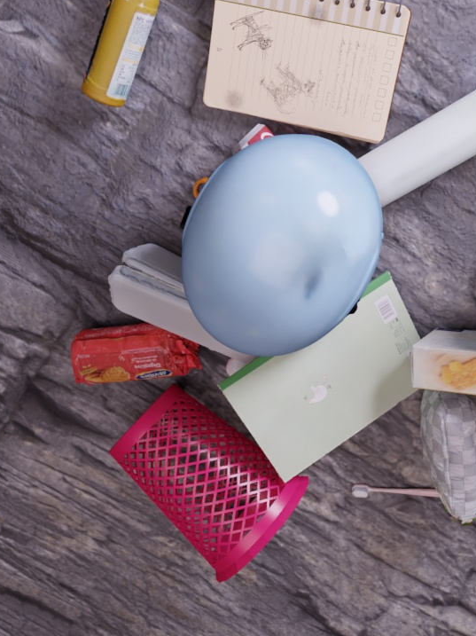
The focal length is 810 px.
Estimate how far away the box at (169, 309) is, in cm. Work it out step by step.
Edge pixels: (110, 296), (254, 358)
Physical size ≈ 19.8 cm
Size in the image = √((254 − 110)² + (358 − 296)²) = 157 px
Depth = focal length × physical size ÷ size in the image = 810 × 19.8 ÷ 157 = 102.2 cm
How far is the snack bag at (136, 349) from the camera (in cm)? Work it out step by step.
Edge pixels: (70, 358), (198, 346)
Physical size ≈ 17.2 cm
Size in the image = √((198 − 70)² + (358 − 346)²) = 129 px
Depth = focal length × physical size ÷ size in the image = 810 × 17.2 ÷ 129 = 108.0 cm
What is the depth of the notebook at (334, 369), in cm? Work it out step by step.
Edge pixels: (250, 434), (414, 324)
Physical size ≈ 25.0 cm
Size in the image = √((414 − 250)² + (434 − 324)²) = 197 px
Depth = focal length × physical size ÷ size in the image = 810 × 25.0 ÷ 197 = 102.8 cm
